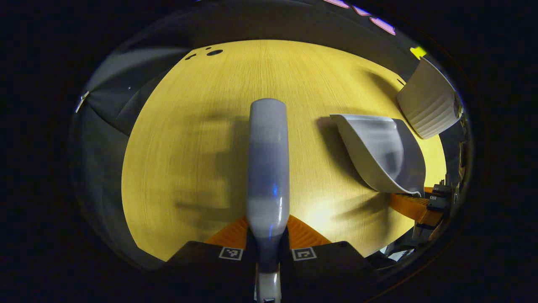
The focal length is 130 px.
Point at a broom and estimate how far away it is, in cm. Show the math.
Pixel: (268, 168)
Opposite edges: (246, 200), (289, 200)
Apparent span = 289 - 246 = 43 px
Physical span ≈ 3.2 cm
Distance = focal length · physical span / apparent span = 130 · 3.2 / 43 = 9.7 cm
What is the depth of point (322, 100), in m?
0.206
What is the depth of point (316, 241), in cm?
7.4
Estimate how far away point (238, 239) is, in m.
0.080
